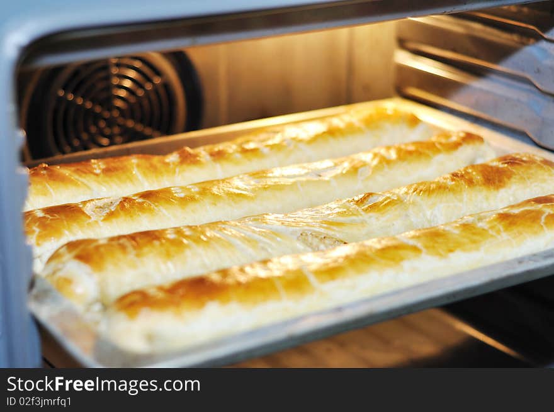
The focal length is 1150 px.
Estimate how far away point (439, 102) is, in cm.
112.7
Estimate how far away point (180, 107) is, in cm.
117.6
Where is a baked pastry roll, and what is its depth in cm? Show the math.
Location: (250, 192)
Edges: (27, 233), (490, 148)
Size in pixels = √((490 − 27)² + (233 − 148)²) = 471 px
Actual size ≈ 38.0 cm
Depth = focal length × actual size / size in pixels = 1150 × 38.0 / 471 = 92.8 cm
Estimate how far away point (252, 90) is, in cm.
122.2
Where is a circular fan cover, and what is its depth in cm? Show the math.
Location: (110, 102)
Edges: (23, 120), (197, 86)
Size in pixels = √((197 − 23)² + (120 − 86)²) = 177 px
Actual size ≈ 17.5 cm
Depth = focal length × actual size / size in pixels = 1150 × 17.5 / 177 = 113.7 cm
